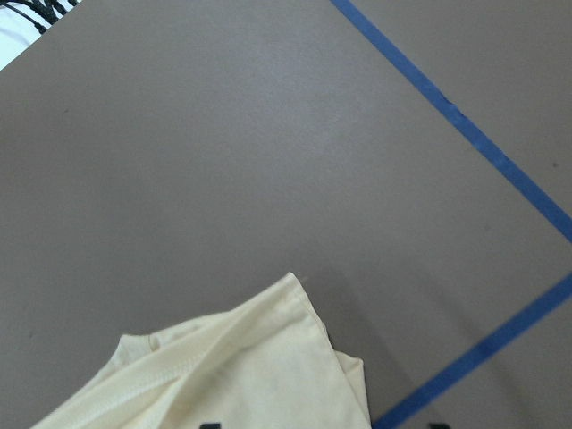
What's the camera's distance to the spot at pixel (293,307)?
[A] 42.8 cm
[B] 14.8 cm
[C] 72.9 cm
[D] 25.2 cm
D

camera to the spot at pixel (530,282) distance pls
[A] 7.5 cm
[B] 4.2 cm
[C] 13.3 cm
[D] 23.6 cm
D

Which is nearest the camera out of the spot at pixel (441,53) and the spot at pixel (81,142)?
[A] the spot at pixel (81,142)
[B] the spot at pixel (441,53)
B

